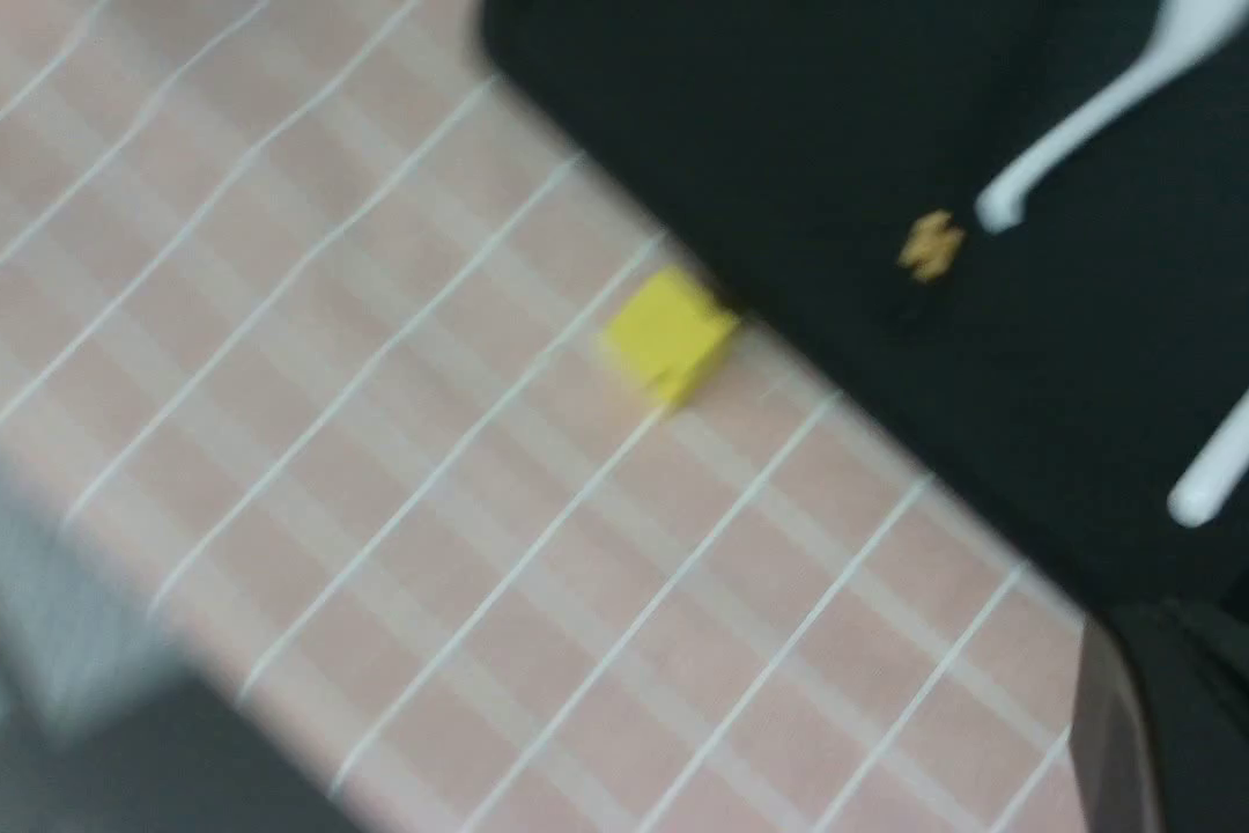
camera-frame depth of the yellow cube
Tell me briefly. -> Estimated at 39.1 centimeters.
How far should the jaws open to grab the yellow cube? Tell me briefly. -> About 4.8 centimeters.
